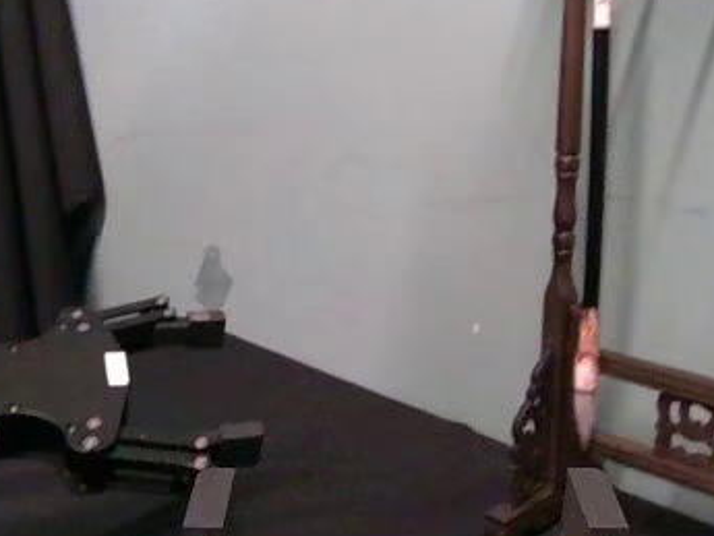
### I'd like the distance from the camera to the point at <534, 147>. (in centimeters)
50.2 cm

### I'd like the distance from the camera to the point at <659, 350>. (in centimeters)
46.2 cm

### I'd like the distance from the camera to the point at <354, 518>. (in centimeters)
47.1 cm

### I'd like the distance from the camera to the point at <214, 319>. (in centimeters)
38.6 cm

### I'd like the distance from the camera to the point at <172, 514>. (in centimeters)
47.4 cm

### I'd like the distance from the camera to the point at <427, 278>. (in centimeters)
58.9 cm

